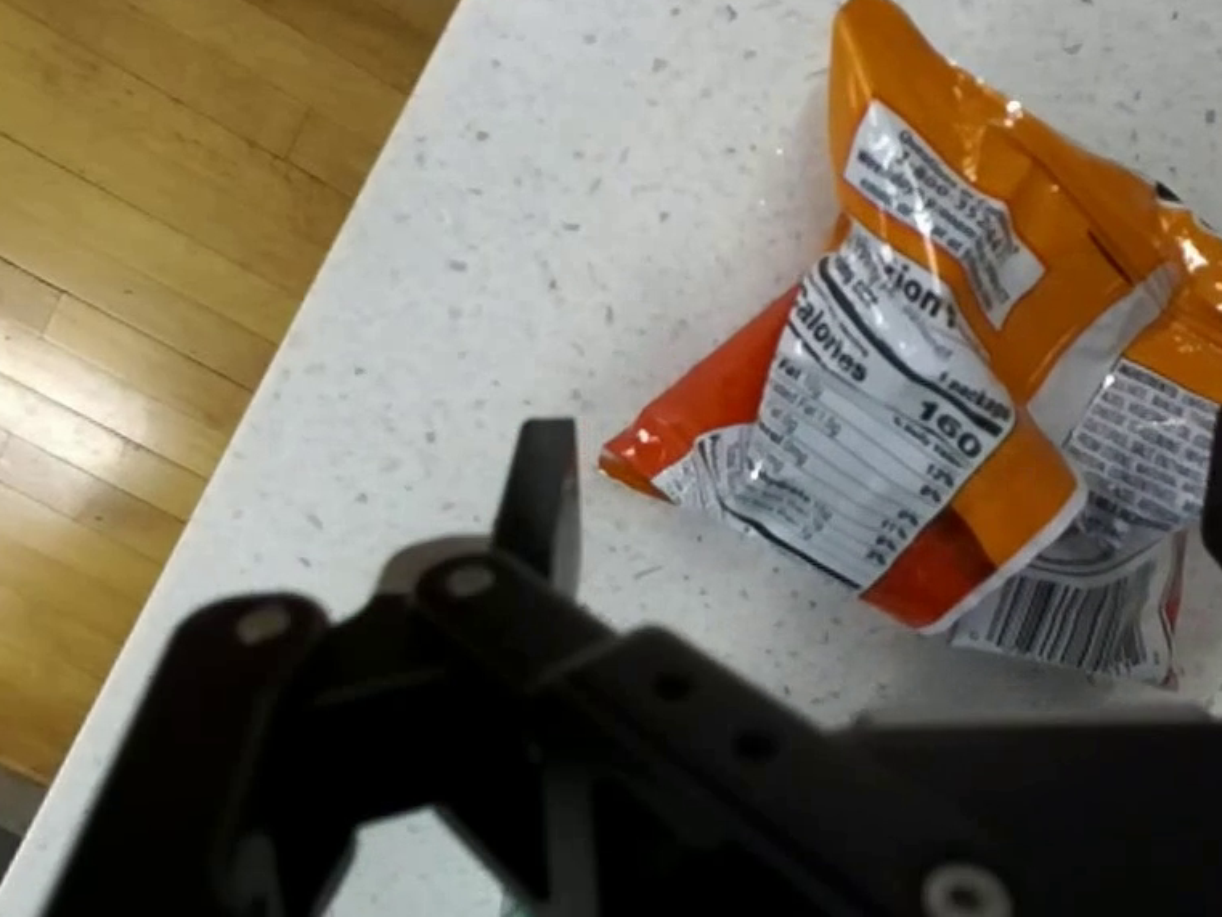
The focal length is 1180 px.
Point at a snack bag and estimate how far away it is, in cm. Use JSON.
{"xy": [945, 421], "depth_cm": 18.3}
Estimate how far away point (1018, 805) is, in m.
0.09
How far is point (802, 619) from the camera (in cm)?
25.2
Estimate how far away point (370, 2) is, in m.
1.07
